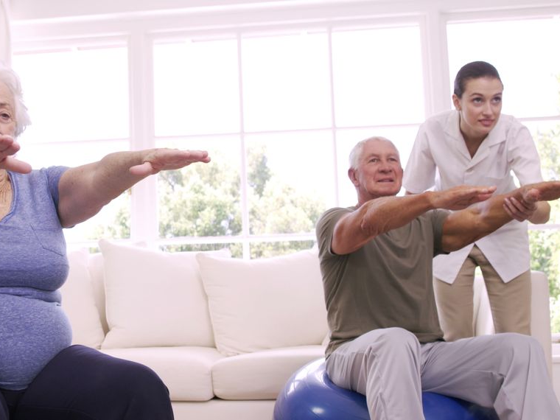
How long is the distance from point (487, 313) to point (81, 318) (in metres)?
1.78

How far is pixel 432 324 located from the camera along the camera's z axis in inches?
87.4

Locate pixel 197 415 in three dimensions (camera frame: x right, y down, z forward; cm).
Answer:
(-33, 82, 286)

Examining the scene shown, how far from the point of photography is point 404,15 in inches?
158

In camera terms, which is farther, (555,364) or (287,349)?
(555,364)

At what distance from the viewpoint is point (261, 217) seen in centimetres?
399

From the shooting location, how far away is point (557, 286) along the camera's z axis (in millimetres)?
3931

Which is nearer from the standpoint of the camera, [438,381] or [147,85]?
[438,381]

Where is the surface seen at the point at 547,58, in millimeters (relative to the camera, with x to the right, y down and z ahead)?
(1454, -826, 4009)

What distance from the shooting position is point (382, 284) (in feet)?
7.22

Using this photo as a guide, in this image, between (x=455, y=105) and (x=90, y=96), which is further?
(x=90, y=96)

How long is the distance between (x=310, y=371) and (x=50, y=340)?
925 millimetres

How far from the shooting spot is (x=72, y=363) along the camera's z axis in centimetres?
150

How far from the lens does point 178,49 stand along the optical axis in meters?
4.12

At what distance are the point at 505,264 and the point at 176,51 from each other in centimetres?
229

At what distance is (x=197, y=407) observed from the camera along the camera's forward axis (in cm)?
287

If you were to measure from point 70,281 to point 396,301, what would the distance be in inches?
69.3

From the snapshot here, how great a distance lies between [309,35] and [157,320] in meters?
1.86

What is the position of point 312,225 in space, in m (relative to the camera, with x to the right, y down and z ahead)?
(0.18, 0.09, 3.96)

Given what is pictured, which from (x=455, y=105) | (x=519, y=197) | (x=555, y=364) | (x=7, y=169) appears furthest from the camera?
(x=555, y=364)

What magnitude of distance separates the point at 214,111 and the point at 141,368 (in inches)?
108

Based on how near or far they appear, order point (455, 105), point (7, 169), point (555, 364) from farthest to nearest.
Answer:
point (555, 364), point (455, 105), point (7, 169)

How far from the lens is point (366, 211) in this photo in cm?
196
